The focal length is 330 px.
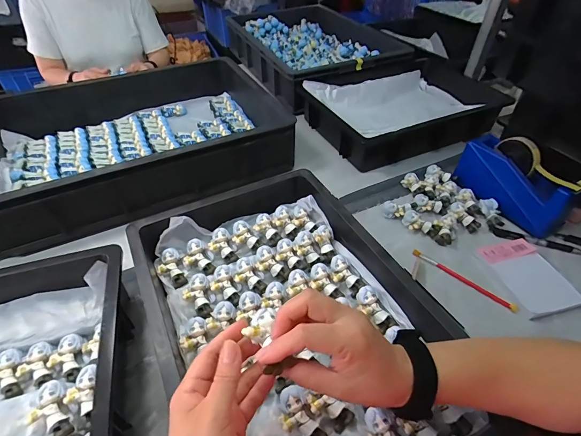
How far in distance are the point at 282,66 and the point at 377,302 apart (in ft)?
2.154

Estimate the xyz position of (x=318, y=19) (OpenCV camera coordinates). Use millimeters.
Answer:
(98, -692, 1148)

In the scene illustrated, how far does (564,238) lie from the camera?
0.532 metres

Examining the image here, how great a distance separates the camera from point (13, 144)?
73.2cm

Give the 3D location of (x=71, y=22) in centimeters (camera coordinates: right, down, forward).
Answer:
(-67.8, -60.5, 102.3)

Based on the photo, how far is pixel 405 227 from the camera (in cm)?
59.3

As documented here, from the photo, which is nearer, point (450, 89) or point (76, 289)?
point (76, 289)

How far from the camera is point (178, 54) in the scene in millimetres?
2034

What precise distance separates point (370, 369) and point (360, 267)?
0.784 feet

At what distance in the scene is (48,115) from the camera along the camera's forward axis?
29.89 inches

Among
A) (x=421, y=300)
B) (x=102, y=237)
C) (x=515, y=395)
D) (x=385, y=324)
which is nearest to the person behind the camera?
(x=515, y=395)

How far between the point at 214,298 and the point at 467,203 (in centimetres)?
47.3

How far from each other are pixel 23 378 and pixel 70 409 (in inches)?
3.58

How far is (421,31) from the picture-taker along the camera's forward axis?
1.120 metres

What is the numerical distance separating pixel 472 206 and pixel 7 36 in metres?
2.272

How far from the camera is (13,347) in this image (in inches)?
16.36

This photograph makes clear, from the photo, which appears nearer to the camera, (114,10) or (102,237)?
(102,237)

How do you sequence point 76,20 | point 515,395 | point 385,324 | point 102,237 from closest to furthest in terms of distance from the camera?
point 515,395, point 385,324, point 102,237, point 76,20

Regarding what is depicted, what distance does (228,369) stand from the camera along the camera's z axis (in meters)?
0.259

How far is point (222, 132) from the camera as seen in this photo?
78.1 centimetres

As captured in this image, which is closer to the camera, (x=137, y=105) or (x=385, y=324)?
(x=385, y=324)

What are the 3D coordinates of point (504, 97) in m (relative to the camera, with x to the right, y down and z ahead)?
(0.455, -0.255, 0.701)

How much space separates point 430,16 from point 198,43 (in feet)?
5.073
